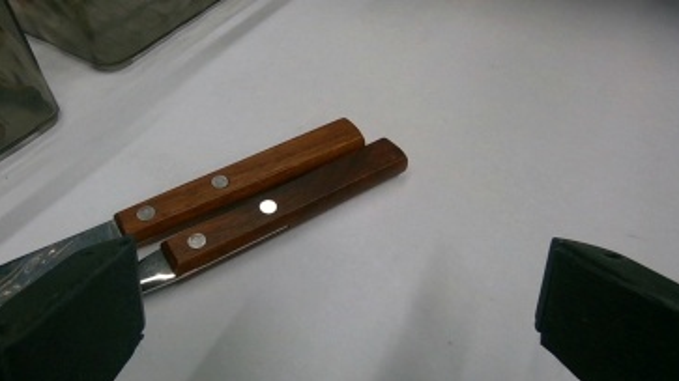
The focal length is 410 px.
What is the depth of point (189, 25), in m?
0.22
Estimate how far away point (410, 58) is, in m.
0.22
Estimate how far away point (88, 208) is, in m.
0.14
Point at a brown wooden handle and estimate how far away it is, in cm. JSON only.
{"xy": [156, 217], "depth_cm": 13.4}
